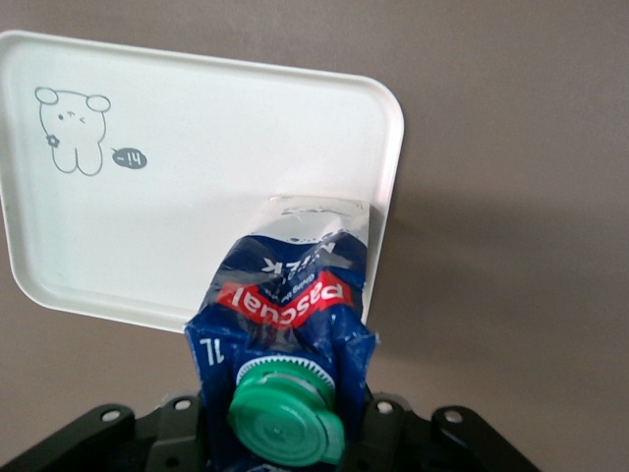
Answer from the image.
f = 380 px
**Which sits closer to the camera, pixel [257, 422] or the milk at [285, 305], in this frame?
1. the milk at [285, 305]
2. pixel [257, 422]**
2. pixel [257, 422]

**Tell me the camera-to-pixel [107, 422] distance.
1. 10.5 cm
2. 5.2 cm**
1. 10.5 cm

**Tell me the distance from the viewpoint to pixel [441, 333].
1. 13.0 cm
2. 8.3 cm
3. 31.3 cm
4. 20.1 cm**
3. 31.3 cm

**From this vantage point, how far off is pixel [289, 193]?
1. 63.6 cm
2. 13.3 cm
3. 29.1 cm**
3. 29.1 cm

